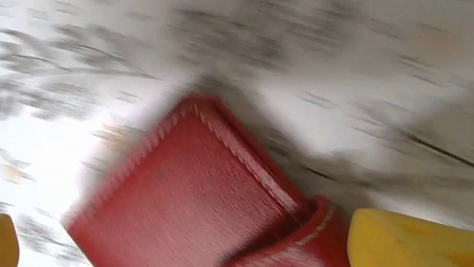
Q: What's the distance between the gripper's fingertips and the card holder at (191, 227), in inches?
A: 1.0
